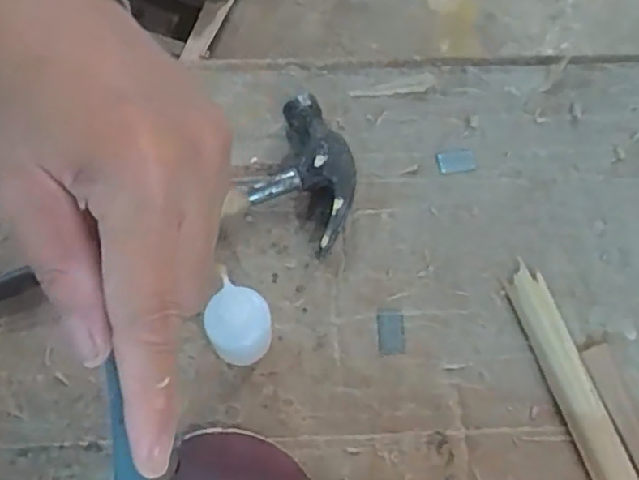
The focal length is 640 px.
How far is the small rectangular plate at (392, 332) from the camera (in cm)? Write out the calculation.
Edges: (389, 309), (392, 354)
Real size ≈ 2.6 cm
Size in pixels = √((392 - 389)² + (354 - 309)²) = 45 px
Depth = focal length · real size / size in pixels = 640 · 2.6 / 45 = 37.0 cm
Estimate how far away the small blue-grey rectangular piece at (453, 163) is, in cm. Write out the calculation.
Edges: (437, 164), (474, 159)
Real size ≈ 2.4 cm
Size in pixels = √((474 - 437)² + (164 - 159)²) = 37 px
Depth = focal length · real size / size in pixels = 640 · 2.4 / 37 = 41.5 cm
